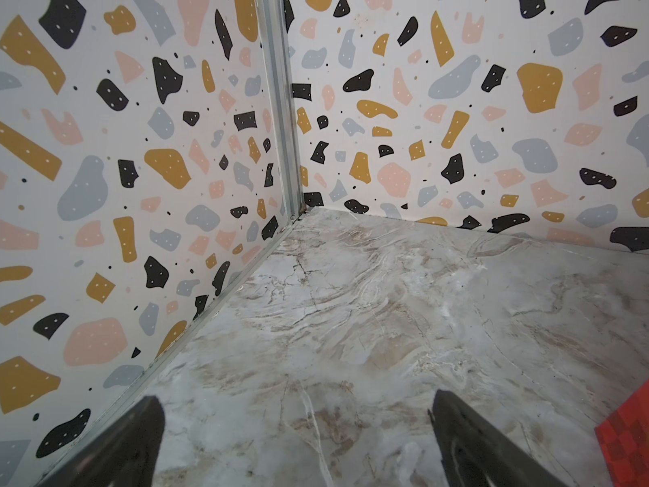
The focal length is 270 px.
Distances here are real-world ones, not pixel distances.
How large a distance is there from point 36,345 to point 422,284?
1.363ft

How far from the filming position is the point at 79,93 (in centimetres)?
23.4

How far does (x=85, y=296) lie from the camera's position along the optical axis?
0.848ft

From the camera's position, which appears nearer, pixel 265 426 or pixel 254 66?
pixel 265 426

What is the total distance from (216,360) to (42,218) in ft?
0.665

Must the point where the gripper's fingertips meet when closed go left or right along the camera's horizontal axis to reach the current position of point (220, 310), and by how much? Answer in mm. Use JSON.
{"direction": "left", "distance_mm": 127}

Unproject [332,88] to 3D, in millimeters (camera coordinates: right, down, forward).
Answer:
(11, -234, 451)

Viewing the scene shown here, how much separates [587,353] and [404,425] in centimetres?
19.0

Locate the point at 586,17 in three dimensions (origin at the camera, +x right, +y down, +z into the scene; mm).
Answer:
(277, -225, 328)

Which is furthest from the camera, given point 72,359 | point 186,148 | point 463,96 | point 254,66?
point 254,66

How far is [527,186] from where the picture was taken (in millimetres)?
423

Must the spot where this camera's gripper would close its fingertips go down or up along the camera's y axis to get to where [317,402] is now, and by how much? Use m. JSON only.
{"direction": "down", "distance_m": 0.082}

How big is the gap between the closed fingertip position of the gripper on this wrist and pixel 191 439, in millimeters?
196

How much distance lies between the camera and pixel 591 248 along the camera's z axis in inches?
15.61

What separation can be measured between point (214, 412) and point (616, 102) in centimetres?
53.8

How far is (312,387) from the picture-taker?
25.4 cm

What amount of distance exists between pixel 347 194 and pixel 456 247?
0.700ft

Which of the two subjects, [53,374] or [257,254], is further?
[257,254]

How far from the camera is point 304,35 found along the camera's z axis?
16.90 inches

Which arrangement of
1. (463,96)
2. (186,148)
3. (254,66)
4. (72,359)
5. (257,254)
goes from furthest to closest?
(257,254) > (254,66) > (463,96) > (186,148) > (72,359)

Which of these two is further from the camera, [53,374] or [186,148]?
[186,148]

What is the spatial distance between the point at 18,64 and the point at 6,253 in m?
0.142

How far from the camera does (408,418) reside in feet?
0.758

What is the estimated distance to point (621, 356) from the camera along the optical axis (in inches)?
10.67

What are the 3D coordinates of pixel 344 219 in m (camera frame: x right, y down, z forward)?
(0.035, -0.039, 0.504)

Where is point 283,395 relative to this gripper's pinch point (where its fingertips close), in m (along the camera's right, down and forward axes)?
(-0.030, 0.080, 0.156)

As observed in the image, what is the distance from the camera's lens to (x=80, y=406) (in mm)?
264
